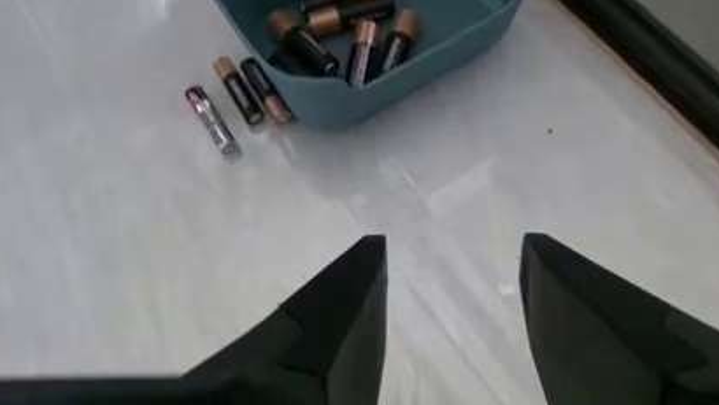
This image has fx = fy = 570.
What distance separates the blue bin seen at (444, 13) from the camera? 32.2 cm
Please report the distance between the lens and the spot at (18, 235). 29.2 cm
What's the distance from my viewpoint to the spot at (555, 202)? 28.0 cm
